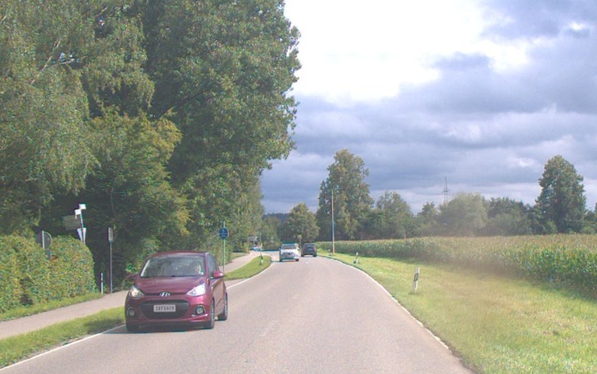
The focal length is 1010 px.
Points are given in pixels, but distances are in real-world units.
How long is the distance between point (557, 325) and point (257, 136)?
41748 millimetres

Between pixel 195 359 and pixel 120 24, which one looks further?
pixel 120 24

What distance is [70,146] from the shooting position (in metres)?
34.1

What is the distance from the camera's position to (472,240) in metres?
71.7

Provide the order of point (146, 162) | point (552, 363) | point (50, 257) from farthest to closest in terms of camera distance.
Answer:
point (146, 162)
point (50, 257)
point (552, 363)

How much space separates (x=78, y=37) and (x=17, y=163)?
5.24 metres

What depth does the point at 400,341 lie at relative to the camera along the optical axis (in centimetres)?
1652

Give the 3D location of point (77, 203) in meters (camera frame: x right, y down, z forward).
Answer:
(-10.65, 0.78, 49.55)

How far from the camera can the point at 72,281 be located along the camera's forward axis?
39393mm

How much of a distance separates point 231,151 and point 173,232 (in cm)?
575

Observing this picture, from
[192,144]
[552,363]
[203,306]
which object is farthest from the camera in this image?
[192,144]

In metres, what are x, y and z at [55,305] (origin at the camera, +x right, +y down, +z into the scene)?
(-8.50, 3.97, 35.84)

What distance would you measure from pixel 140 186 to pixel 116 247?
319 cm

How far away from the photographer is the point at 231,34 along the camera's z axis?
57.7 m

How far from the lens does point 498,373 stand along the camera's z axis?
1178 cm

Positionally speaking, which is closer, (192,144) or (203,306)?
(203,306)

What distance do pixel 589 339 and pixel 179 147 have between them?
137 ft

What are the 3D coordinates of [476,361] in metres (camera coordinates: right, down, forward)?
(2.38, 2.22, 13.28)

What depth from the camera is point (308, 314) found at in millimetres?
23593

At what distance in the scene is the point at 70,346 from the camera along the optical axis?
1687 centimetres

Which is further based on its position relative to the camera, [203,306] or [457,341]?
[203,306]

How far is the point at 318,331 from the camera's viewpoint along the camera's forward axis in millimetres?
18423

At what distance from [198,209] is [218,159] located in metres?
3.44
